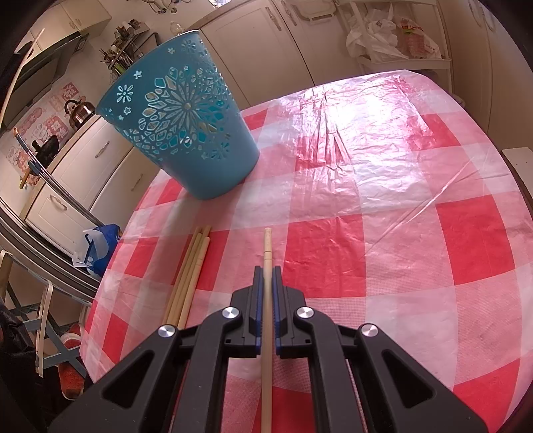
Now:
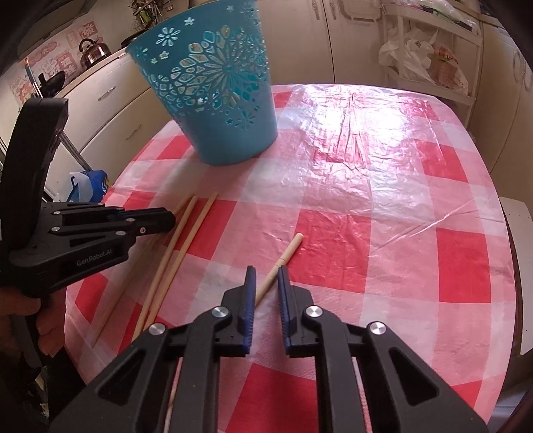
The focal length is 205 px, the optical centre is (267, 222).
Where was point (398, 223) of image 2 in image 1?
[392, 212]
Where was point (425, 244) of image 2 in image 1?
[427, 226]
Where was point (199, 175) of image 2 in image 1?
[193, 212]
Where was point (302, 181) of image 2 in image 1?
[287, 195]
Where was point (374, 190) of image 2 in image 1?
[360, 183]
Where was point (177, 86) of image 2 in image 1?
[148, 135]
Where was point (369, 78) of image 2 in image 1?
[346, 73]
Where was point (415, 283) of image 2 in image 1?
[422, 272]
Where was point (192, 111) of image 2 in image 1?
[169, 155]
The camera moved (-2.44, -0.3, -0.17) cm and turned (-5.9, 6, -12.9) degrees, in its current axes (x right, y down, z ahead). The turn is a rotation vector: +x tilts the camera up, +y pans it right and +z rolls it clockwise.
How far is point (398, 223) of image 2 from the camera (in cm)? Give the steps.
In image 1: (392, 212)
Lens distortion: too large to triangulate
Depth by eye ~ 12.8 cm
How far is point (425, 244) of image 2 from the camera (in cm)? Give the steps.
In image 1: (427, 226)
Lens distortion: too large to triangulate
Depth by eye ~ 11.3 cm
